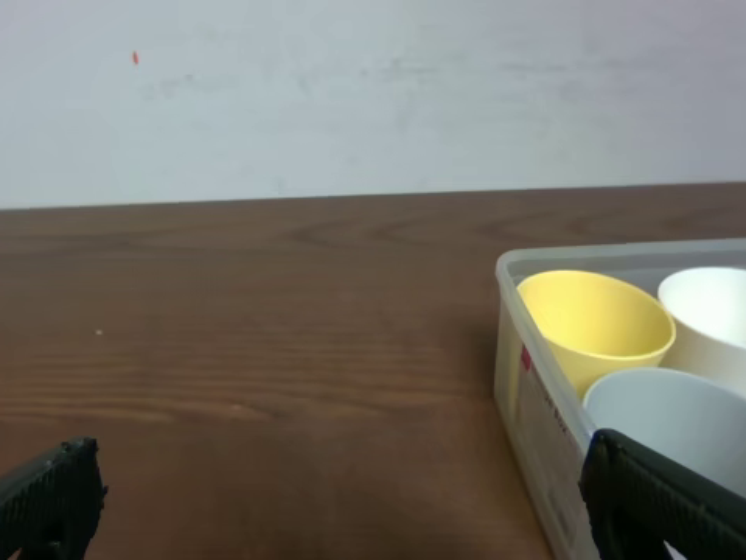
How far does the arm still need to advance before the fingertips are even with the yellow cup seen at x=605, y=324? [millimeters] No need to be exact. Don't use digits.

one hundred seventy-six millimetres

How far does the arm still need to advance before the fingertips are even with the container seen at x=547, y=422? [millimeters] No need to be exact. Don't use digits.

one hundred one millimetres

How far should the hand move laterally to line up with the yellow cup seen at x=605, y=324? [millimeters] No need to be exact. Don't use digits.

right: one hundred fifty-one millimetres

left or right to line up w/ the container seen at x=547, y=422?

right

